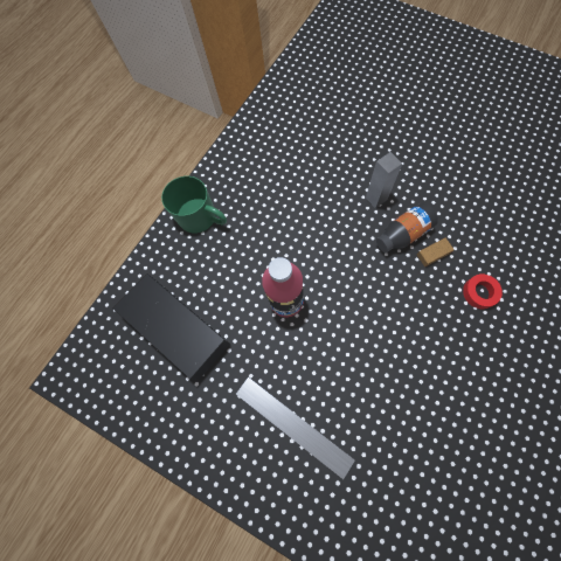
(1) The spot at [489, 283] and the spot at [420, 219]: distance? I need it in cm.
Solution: 16 cm.
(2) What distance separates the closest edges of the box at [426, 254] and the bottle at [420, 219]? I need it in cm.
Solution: 2 cm.
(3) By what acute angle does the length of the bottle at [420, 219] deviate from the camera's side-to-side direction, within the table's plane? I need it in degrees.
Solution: 34°.
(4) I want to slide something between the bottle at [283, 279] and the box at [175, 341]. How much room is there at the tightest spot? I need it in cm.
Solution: 9 cm.
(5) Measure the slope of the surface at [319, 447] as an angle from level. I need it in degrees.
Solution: 0°.
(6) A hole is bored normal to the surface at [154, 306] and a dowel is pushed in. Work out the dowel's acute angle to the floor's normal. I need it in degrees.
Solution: 0°.
